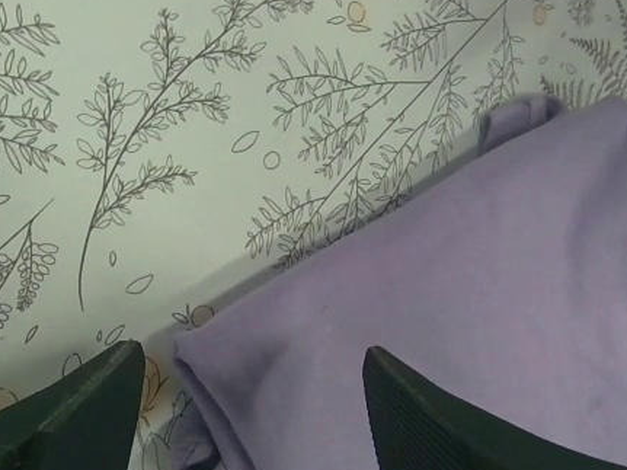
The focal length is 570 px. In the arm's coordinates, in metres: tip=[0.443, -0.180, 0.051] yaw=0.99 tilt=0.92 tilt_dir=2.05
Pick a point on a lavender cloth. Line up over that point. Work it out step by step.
Lavender cloth: pixel (512, 283)
Where the gripper would land: (218, 345)
Gap right in the image ≈ 0.123 m
Gap up in the image ≈ 0.013 m
Image right, in the arm's axes = (cos(yaw), sin(yaw)) = (cos(0.99), sin(0.99)) = (0.549, 0.836)
Image up, in the arm's axes = (-sin(yaw), cos(yaw)) = (-0.836, 0.549)
Move = gap right × image right + gap up × image up = 0.123 × (0.549, 0.836) + 0.013 × (-0.836, 0.549) = (0.057, 0.110) m
New position = tip + move = (0.443, -0.180) + (0.057, 0.110) = (0.500, -0.070) m
Length of the move = √(0.057² + 0.110²) = 0.124 m
Already lined up (within 0.02 m)? 0.124 ≥ 0.02, so no
